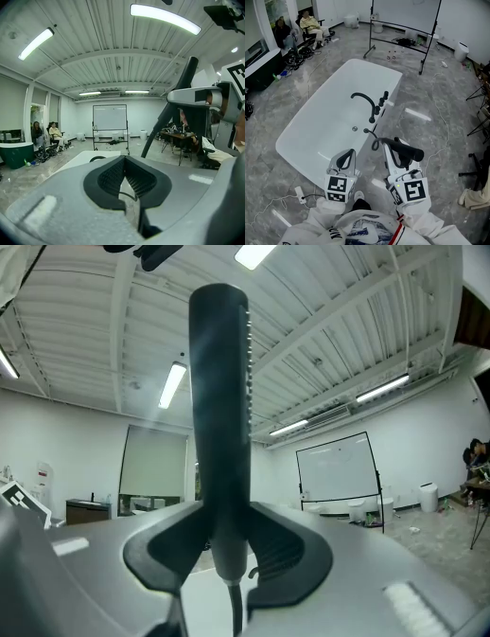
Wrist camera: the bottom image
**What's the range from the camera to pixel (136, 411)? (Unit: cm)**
262.7 cm.

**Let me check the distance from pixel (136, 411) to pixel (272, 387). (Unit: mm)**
2966 mm.

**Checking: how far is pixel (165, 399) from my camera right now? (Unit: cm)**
197.8 cm.

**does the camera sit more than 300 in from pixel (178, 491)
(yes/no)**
No.

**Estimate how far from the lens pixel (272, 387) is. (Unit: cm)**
249.2 cm.

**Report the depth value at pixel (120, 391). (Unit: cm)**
185.8 cm.

